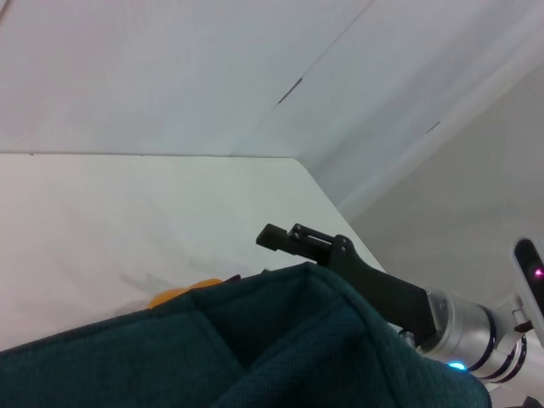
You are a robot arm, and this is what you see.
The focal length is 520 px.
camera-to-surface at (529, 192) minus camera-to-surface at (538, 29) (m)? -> 0.354
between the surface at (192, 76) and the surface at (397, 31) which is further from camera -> surface at (397, 31)
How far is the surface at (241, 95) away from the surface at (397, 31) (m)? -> 0.253
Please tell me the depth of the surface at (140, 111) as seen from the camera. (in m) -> 0.500
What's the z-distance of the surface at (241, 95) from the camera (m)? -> 0.590
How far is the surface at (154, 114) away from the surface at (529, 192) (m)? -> 1.289
